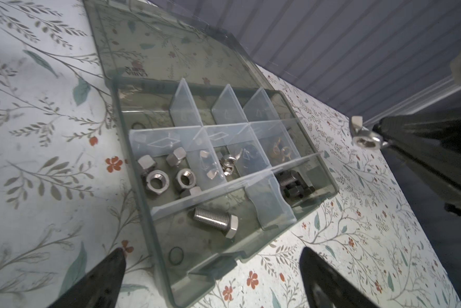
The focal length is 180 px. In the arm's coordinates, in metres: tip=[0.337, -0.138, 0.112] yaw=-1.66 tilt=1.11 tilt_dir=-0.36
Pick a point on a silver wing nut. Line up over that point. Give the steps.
Silver wing nut: at (365, 136)
Where the gripper would land: (164, 266)
Offset right in the image ≈ 0.120 m
Offset up in the image ≈ 0.085 m
Image right, in the arm's axes = (cos(yaw), sin(yaw)) = (cos(-1.66), sin(-1.66)) = (-0.089, -0.996)
Image up, in the arm's axes = (-sin(yaw), cos(yaw)) = (0.996, -0.089)
Move = offset right × image right + offset up × image up = 0.120 × (-0.089, -0.996) + 0.085 × (0.996, -0.089) = (0.074, -0.127) m
Target = tip + move = (0.337, -0.138) + (0.074, -0.127) = (0.411, -0.265) m
Length of the move = √(0.074² + (-0.127)²) = 0.147 m
Already lined up (within 0.02 m)? 0.147 ≥ 0.02, so no
